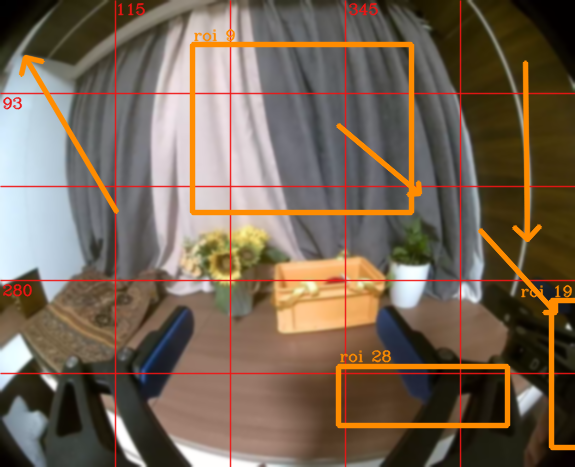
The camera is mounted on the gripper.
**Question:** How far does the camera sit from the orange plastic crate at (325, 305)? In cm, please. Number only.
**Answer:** 54.7

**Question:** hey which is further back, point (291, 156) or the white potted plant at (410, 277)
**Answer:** point (291, 156)

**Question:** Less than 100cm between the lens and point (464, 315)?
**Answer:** Yes

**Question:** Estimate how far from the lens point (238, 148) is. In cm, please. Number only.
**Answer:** 65.8

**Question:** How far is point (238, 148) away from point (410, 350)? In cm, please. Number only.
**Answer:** 71.2

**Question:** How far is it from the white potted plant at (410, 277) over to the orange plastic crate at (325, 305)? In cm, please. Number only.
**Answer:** 27.5

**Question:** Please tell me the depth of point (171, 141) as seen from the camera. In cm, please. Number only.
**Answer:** 65.5

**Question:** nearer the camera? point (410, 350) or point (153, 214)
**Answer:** point (410, 350)

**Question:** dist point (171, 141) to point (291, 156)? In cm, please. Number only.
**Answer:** 43.5

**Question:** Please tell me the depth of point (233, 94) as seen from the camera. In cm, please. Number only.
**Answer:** 59.6

